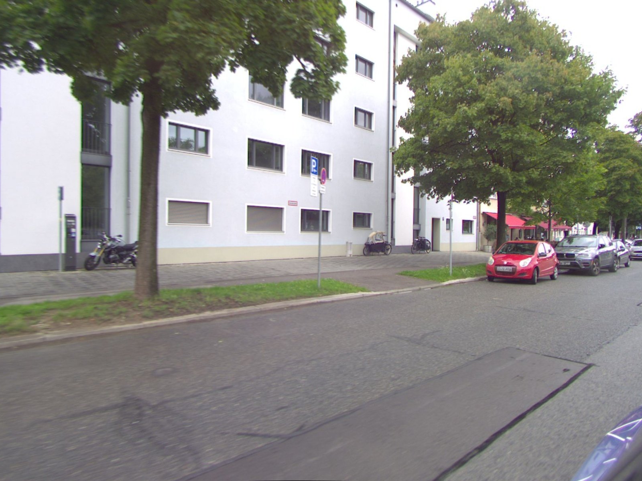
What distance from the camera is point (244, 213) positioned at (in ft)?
56.4

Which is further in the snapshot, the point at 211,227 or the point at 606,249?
the point at 606,249

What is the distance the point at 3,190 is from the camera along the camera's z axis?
11.5 meters

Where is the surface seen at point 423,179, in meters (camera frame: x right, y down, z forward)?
(4.97, -2.87, 19.68)

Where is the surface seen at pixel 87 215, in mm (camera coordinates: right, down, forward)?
(-8015, -821, 13232)

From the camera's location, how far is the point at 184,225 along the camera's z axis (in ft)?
50.0

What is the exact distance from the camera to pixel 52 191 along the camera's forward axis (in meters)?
12.4

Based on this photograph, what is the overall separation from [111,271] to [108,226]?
2.87m

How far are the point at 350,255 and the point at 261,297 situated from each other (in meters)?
12.6

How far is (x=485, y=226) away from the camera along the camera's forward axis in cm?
3467

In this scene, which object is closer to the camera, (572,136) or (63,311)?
(63,311)

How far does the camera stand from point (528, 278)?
1510cm

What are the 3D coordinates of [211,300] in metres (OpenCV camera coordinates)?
(-2.27, 1.20, 8.15)

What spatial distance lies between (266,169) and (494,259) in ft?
33.0

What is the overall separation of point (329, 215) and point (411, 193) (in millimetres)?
8493

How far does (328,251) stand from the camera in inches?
829

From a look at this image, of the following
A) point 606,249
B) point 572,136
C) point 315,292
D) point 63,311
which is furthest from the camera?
point 606,249

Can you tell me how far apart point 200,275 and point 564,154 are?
13859 millimetres

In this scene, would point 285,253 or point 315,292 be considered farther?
point 285,253

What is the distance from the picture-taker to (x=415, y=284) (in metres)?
12.7

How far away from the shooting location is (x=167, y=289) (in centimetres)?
839

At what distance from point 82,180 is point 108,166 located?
96.1 inches

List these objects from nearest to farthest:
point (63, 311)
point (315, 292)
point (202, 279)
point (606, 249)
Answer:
point (63, 311), point (315, 292), point (202, 279), point (606, 249)
